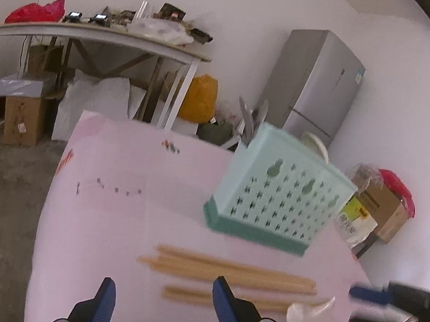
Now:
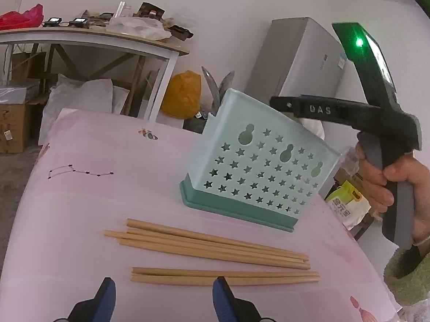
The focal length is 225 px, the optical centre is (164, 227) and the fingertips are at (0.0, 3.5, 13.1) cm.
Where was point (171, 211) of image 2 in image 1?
[197, 235]
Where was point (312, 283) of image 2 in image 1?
[318, 308]
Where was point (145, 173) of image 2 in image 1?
[171, 192]
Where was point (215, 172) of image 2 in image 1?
[240, 201]
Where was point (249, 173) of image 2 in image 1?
[271, 203]
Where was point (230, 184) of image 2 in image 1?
[253, 212]
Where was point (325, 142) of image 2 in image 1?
[344, 178]
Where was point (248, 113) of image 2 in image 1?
[279, 149]
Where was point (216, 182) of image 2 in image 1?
[240, 209]
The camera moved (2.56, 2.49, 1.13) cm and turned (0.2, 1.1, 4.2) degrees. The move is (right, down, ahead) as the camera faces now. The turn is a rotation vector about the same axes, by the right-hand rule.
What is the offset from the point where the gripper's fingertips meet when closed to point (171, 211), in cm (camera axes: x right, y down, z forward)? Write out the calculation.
In image 1: (197, 235)
Lens distortion: small
Corrected for the turn = (197, 235) rotated by (-0.2, -1.1, -4.2) degrees = (193, 233)
Shift in x = 193 - 171 = 22 px
Pixels from centre = 193 - 164 = 29 px
Depth = (focal length * move right - pixels from centre * move ahead) / shift = (225 * 2.56 - 29 * 1.13) / 22 = (576 - 32.77) / 22 = 543.23 / 22 = 24.7 cm
Right of the camera = (x - centre x) * depth / focal length = (171 - 164) * 24.7 / 225 = 0.8 cm
Down from the camera = (y - centre y) * depth / focal length = (211 - 227) * 24.7 / 225 = -1.8 cm
From the fingertips = (right, down, depth) - fingertips = (0.8, -1.8, 24.7) - (0.0, 3.5, 13.1) = (0.8, -5.3, 11.6) cm
Would closing now pinch that exact spot? no
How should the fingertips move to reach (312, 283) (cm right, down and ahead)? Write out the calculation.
In image 1: (318, 308)
Lens distortion: too large to triangulate
Depth by eye ~ 23.0 cm
Right of the camera ~ 18.5 cm
Down from the camera ~ 7.0 cm
From the fingertips = (right, down, depth) - fingertips = (18.5, 7.0, 23.0) - (0.0, 3.5, 13.1) = (18.5, 3.5, 9.9) cm
Would closing now pinch that exact spot? no
